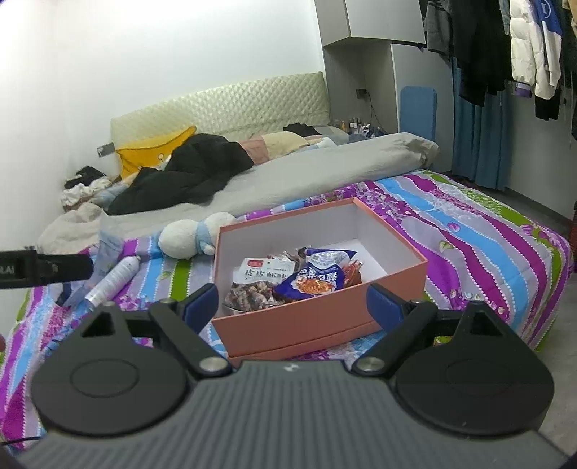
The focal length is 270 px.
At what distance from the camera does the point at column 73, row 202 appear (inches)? About 58.2 in.
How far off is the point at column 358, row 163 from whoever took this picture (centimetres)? It's about 101.5 cm away.
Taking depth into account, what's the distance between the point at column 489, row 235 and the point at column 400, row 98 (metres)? Roughly 1.651 m in a straight line.
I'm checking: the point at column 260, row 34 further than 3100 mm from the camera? No.
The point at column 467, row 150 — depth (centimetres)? Around 209.3 cm.
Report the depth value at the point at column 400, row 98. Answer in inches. 71.8 in from the camera.
